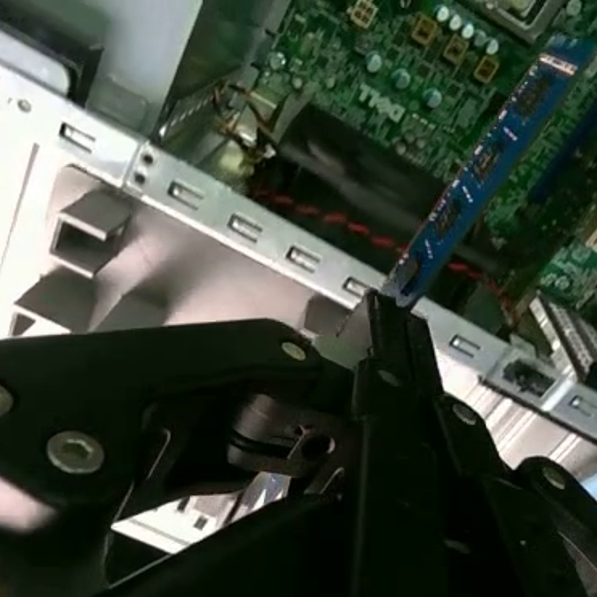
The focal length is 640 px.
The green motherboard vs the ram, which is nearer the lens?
The nearer one is the ram.
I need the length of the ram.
It comes to about 7.8 centimeters.
